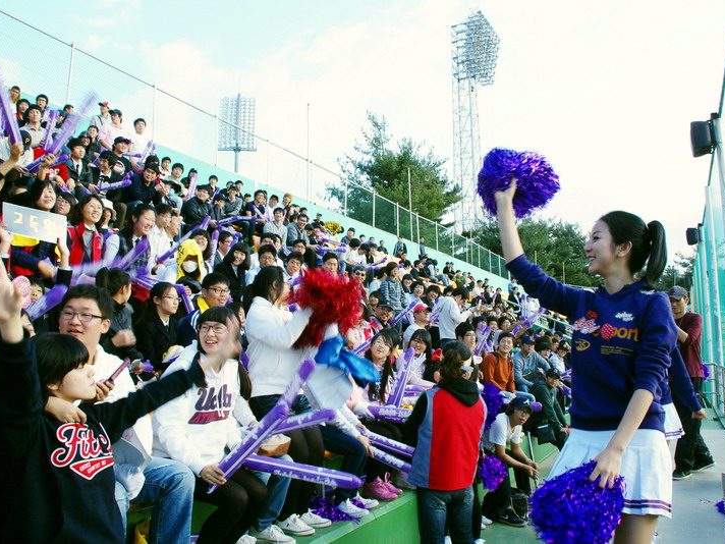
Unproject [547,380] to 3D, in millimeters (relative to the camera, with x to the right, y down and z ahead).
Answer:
(2357, 1383, 7957)

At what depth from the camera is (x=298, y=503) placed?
3880 millimetres

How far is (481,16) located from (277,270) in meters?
46.2

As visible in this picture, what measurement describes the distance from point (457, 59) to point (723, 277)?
36.7m

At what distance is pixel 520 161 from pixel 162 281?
3835 mm

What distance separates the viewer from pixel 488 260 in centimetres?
3245

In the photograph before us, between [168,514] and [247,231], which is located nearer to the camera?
[168,514]

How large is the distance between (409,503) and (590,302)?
3005 mm

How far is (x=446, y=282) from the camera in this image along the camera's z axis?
1952 cm

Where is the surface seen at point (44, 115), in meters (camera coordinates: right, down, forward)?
(-4.72, -2.32, 9.28)

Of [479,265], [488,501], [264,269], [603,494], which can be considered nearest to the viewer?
[603,494]

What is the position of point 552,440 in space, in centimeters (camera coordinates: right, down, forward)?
(215, 191, 707)

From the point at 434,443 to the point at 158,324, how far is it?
230 cm

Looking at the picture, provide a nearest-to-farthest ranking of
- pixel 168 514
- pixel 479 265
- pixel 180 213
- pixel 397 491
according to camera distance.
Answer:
pixel 168 514 < pixel 397 491 < pixel 180 213 < pixel 479 265

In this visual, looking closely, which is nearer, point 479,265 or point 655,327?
point 655,327

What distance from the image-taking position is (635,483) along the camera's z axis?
2.08m

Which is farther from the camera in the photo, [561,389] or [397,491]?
[561,389]

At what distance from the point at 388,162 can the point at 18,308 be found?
121ft

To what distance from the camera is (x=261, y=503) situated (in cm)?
312

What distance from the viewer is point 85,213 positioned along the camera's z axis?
5485 mm

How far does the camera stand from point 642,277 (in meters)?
2.39

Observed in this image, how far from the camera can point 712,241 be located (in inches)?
512

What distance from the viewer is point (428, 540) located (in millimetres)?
3985
